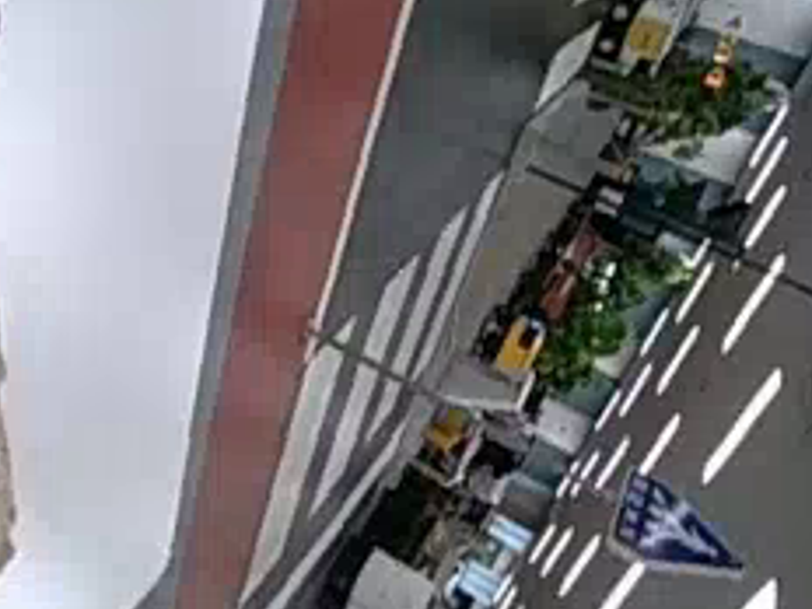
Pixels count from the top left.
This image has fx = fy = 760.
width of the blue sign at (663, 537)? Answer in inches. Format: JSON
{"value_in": 18.9}

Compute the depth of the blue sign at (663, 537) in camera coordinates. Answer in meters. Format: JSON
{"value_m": 2.962}

